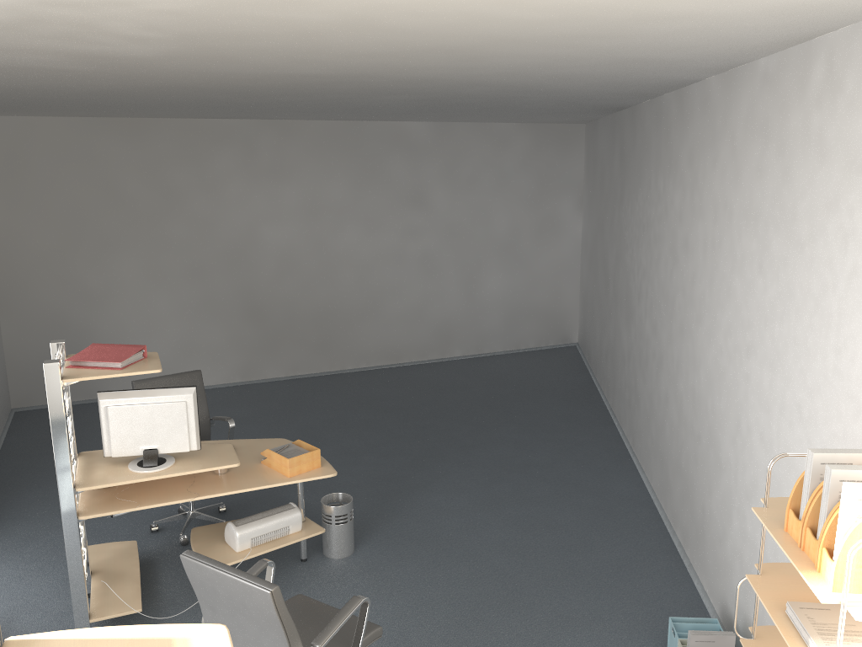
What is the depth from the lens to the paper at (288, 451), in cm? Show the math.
Edge pixels: (271, 449), (309, 451)
Real size parallel to the image plane: about 22.7 cm
Size in pixels = sqrt((309 - 271)^2 + (451 - 449)^2) = 38 px
Focal length: about 750 px
Depth = focal length * real size / size in pixels = 750 * 22.7 / 38 = 448.0 cm
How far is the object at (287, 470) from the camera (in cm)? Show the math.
Edge pixels: (261, 463), (321, 466)
Real size parallel to the image plane: about 36.2 cm
Size in pixels = sqrt((321 - 261)^2 + (466 - 463)^2) = 60 px
Depth = focal length * real size / size in pixels = 750 * 36.2 / 60 = 452.5 cm
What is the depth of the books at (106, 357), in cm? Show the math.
Edge pixels: (73, 354), (146, 357)
Real size parallel to the image plane: about 39.5 cm
Size in pixels = sqrt((146 - 73)^2 + (357 - 354)^2) = 73 px
Depth = focal length * real size / size in pixels = 750 * 39.5 / 73 = 405.8 cm
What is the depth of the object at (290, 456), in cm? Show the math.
Edge pixels: (260, 453), (320, 457)
Real size parallel to the image plane: about 36.2 cm
Size in pixels = sqrt((320 - 260)^2 + (457 - 453)^2) = 60 px
Depth = focal length * real size / size in pixels = 750 * 36.2 / 60 = 452.5 cm
